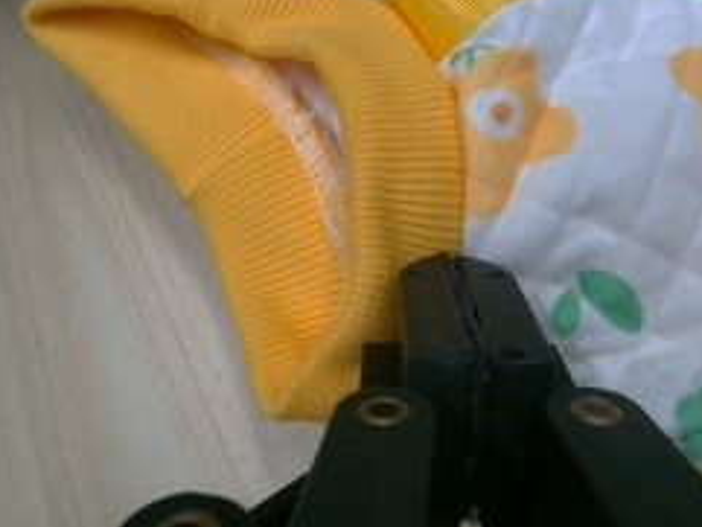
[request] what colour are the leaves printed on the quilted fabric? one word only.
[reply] green
[request] Farther one, the point at column 123, row 68 or the ribbed collar at column 362, row 109?
[reply] The point at column 123, row 68
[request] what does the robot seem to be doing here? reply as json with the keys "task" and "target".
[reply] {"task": "handling a piece of clothing, maybe to grasp or fold it", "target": "ribbed edge of the fabric"}
[request] how far apart the point at column 458, row 179 and the point at column 461, row 211
Measure in mm.
[reply] 5 millimeters
[request] Tell me how much more distant the point at column 458, row 179 is than the point at column 613, row 397. Measure in mm.
[reply] 21 millimeters
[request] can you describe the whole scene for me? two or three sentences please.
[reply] a black gripper with its jaws together is over a piece of fabric that looks like a garment, with a ribbed trim and a quilted, printed body. the fabric lies on a pale surface with a wood-like grain. the print has cartoonish shapes and some leaves.
